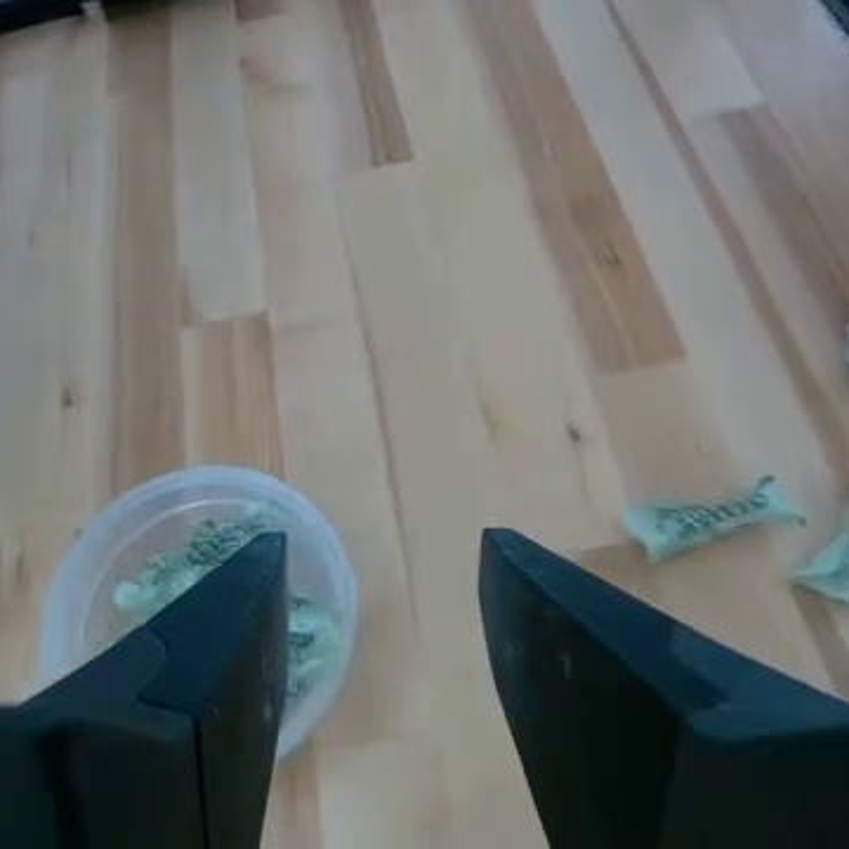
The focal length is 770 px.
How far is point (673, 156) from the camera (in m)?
0.38
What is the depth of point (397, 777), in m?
0.27
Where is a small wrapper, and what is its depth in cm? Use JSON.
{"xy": [670, 527], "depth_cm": 28.0}
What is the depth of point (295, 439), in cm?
33.7
